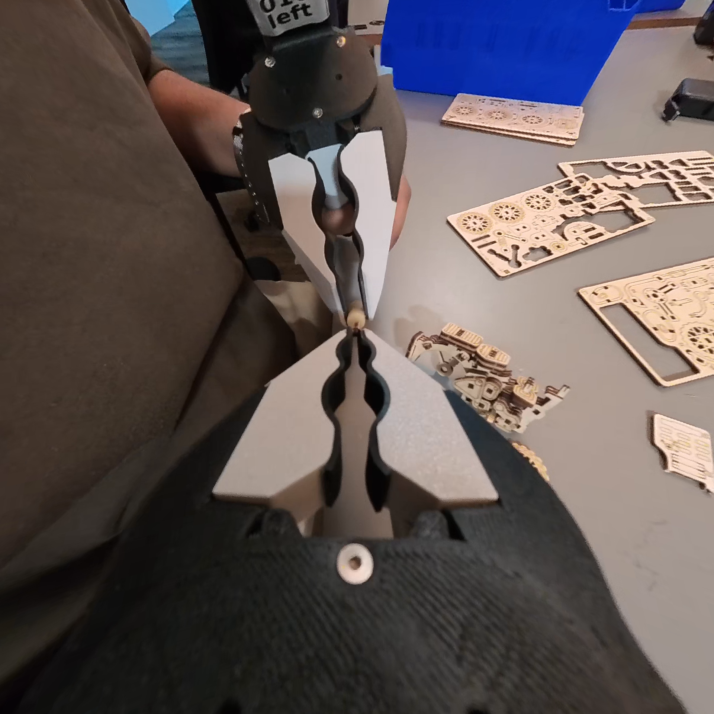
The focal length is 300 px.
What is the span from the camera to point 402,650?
0.041 m

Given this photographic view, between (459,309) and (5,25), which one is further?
(459,309)

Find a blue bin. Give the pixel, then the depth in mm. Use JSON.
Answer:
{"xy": [494, 50], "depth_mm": 384}

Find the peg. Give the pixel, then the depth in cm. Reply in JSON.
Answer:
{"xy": [354, 319], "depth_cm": 16.3}

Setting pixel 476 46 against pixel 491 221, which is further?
pixel 476 46

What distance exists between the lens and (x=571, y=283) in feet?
0.814

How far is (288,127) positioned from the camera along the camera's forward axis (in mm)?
164

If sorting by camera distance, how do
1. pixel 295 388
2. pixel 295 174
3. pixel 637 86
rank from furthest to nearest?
pixel 637 86
pixel 295 174
pixel 295 388

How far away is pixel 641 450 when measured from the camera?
0.178 metres

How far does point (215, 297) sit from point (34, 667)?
0.596ft

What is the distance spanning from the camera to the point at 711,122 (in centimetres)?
37.4

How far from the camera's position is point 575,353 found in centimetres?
21.4

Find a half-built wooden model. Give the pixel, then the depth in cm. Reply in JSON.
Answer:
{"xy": [486, 386], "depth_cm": 17.4}

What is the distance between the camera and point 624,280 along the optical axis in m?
0.245

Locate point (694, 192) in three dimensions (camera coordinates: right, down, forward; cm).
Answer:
(33.7, -16.4, 29.9)

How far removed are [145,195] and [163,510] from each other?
162 millimetres

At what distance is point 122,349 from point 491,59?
1.784ft

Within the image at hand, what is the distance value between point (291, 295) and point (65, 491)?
290 mm

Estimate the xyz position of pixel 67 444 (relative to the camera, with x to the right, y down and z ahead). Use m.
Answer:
(-0.106, 0.032, 0.109)

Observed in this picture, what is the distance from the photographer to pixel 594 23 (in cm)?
33.3
